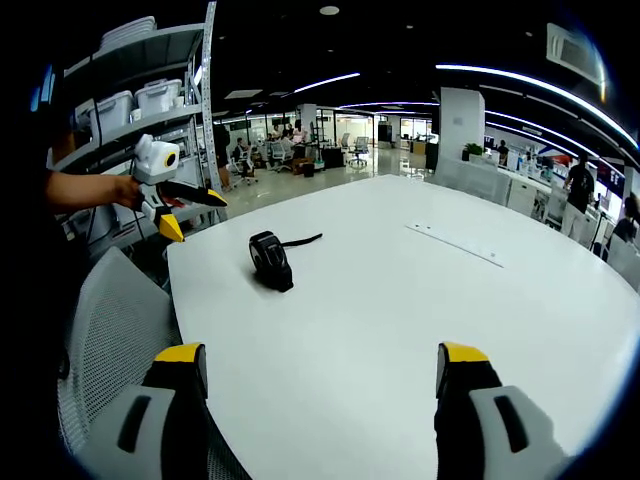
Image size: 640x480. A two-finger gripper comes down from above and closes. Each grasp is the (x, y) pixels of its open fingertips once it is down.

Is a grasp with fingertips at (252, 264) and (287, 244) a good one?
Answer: Yes

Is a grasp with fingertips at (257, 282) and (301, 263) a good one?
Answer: No

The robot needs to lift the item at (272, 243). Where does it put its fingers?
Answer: [[247, 260], [288, 245]]

